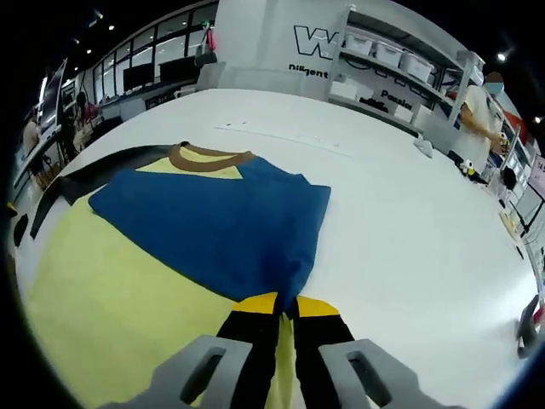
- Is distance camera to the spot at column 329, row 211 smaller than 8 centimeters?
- Nope
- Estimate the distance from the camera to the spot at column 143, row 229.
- Somewhere near 13.5 centimeters.
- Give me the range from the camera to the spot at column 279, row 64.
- Depth: 177.7 centimeters.
